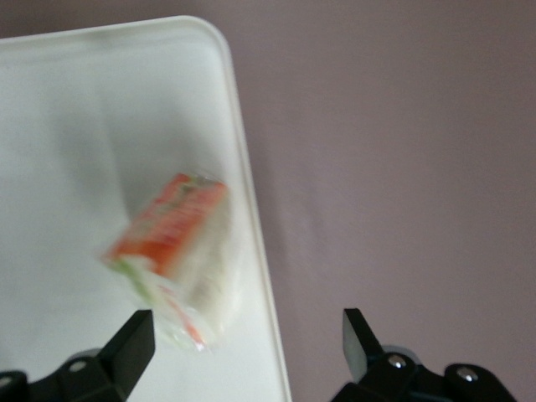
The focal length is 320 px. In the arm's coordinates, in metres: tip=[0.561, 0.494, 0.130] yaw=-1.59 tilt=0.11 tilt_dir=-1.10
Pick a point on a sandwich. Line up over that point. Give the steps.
Sandwich: at (180, 255)
Going straight down, the gripper lands at: (247, 250)
Offset right in the picture: about -0.040 m
Offset up in the picture: about 0.019 m
Picture right, in the arm's axes = (cos(yaw), sin(yaw)) = (cos(-1.59), sin(-1.59)) = (-0.019, -1.000)
Picture up, in the arm's axes = (-sin(yaw), cos(yaw)) = (1.000, -0.019)
Move = offset right * picture right + offset up * picture up = -0.040 * (-0.019, -1.000) + 0.019 * (1.000, -0.019) = (0.020, 0.040) m
Goal = tip + move = (0.561, 0.494) + (0.020, 0.040) = (0.581, 0.534) m
Length of the move = sqrt(0.020^2 + 0.040^2) = 0.045 m
Lined up before moving (within 0.02 m)? 0.045 >= 0.02, so no
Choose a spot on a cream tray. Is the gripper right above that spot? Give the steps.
Cream tray: at (75, 126)
Going straight down, the gripper lands at: (247, 250)
Offset right in the picture: about -0.138 m
Offset up in the picture: about 0.109 m
Picture right, in the arm's axes = (cos(yaw), sin(yaw)) = (cos(-1.59), sin(-1.59)) = (-0.019, -1.000)
Picture up, in the arm's axes = (-sin(yaw), cos(yaw)) = (1.000, -0.019)
Move = offset right * picture right + offset up * picture up = -0.138 * (-0.019, -1.000) + 0.109 * (1.000, -0.019) = (0.112, 0.136) m
Goal = tip + move = (0.561, 0.494) + (0.112, 0.136) = (0.673, 0.630) m
Length of the move = sqrt(0.112^2 + 0.136^2) = 0.176 m
Lined up (within 0.02 m)? 0.176 >= 0.02, so no
